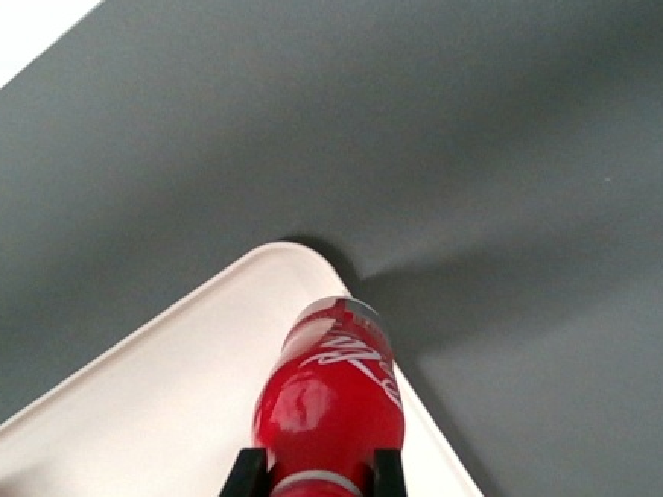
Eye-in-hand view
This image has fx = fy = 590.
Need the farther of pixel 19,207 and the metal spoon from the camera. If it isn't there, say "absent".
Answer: absent
Could you tell me how far apart pixel 529,490 and pixel 155,58 really are? Give it in centimeters.
Answer: 30.5
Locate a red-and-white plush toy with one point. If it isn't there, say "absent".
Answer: absent
The bottle: more than 30 centimetres from the lens or not? If it isn't there, say "absent".
Answer: Nope
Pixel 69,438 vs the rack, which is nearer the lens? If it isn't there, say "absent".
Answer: absent
